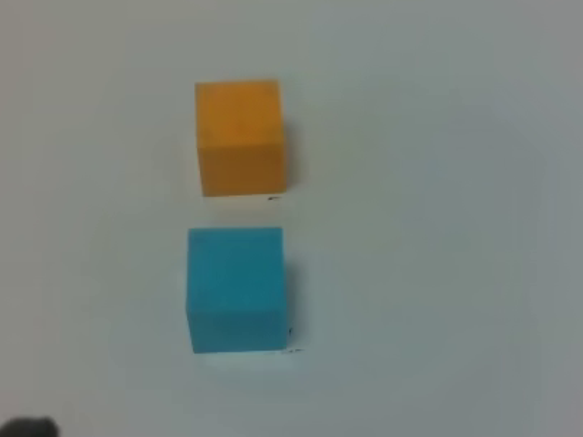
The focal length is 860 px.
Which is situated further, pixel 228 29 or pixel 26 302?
pixel 228 29

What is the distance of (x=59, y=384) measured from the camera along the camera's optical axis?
37.5 centimetres

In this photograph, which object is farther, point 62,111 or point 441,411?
point 62,111

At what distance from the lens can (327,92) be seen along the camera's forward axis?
48.6 centimetres

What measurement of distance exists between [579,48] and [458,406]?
0.248 m

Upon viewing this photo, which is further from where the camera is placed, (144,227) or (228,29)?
(228,29)

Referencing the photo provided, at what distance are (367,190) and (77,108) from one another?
6.62 inches

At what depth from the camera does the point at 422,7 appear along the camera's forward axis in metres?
0.532

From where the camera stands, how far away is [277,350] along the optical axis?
1.257 feet

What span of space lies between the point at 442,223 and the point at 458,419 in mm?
105

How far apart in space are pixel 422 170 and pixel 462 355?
0.110 metres

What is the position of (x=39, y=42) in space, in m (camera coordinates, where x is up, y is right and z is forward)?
(0.103, -0.147, 0.516)

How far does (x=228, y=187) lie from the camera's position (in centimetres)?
43.2

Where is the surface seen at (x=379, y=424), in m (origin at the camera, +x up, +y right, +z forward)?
(-0.086, 0.037, 0.360)

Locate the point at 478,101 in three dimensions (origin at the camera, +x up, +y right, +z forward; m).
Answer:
(0.065, 0.104, 0.481)

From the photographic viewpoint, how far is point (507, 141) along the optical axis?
461mm

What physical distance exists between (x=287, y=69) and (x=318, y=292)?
0.507ft

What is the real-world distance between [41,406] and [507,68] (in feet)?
1.018

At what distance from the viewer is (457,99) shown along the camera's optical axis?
0.482m

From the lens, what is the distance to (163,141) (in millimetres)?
465

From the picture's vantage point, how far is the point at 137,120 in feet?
1.558
